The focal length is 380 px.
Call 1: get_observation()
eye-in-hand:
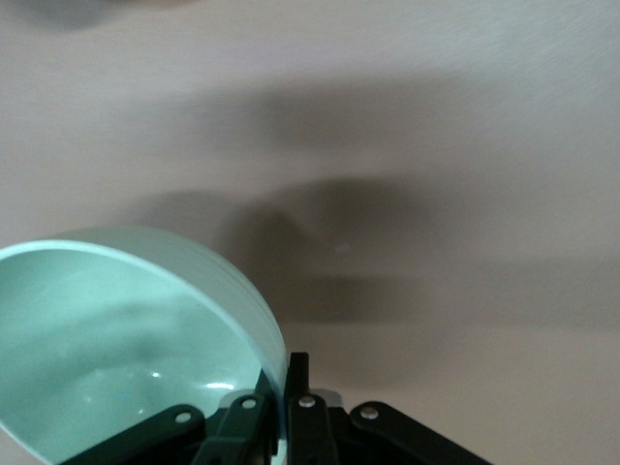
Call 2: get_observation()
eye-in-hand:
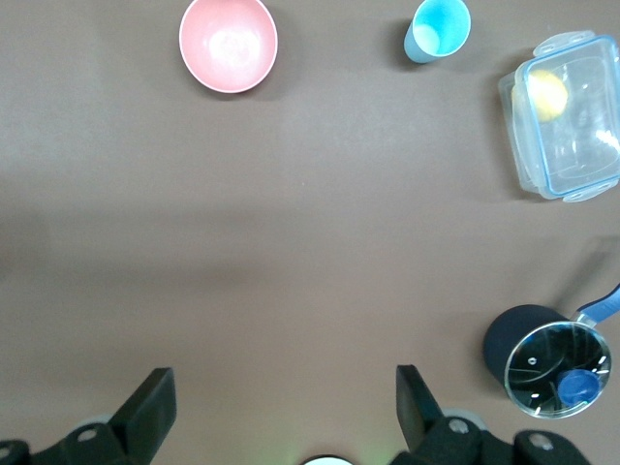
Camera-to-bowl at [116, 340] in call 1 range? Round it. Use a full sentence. Seen from the camera, the bowl at [116, 340] in call 1 lies at a depth of 18 centimeters.
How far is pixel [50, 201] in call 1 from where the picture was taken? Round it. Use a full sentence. Pixel [50, 201] in call 1 appears at a camera distance of 25 centimeters.
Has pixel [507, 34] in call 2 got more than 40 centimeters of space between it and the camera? yes
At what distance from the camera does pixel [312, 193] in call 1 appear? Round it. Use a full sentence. The estimated depth of pixel [312, 193] in call 1 from the camera is 20 centimeters.
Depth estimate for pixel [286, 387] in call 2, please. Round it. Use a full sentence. The distance from the camera to pixel [286, 387] in call 2 is 68 centimeters.
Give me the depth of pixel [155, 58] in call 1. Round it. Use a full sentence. Pixel [155, 58] in call 1 lies at roughly 19 centimeters from the camera.
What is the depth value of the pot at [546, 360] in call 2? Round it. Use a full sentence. The camera is separated from the pot at [546, 360] in call 2 by 59 centimeters.
